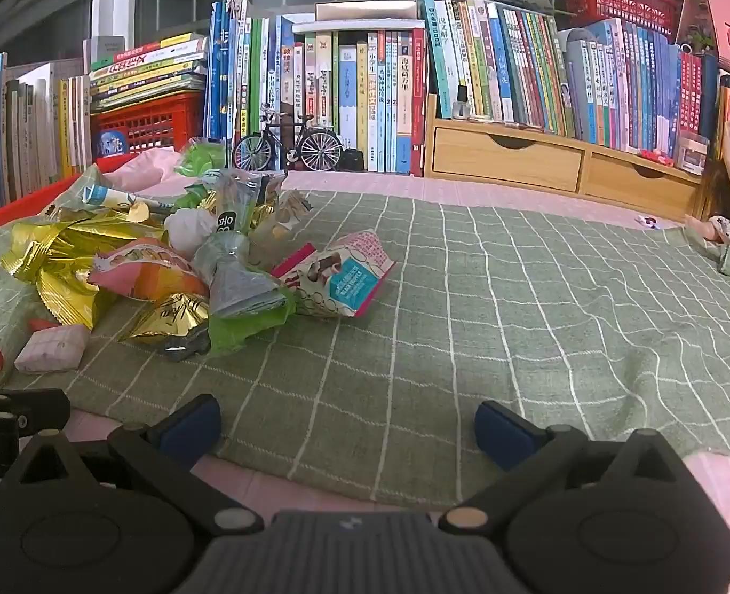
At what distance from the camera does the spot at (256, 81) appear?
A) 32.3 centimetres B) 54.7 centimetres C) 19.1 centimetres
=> B
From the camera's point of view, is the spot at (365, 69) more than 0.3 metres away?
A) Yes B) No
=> A
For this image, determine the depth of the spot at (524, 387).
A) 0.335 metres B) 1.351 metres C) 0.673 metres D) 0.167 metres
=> D
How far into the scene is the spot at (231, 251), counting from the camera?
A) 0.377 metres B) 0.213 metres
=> B
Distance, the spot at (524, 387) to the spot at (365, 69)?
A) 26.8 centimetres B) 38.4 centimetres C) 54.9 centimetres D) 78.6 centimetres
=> C
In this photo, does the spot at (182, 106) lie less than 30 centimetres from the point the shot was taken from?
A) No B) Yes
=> A
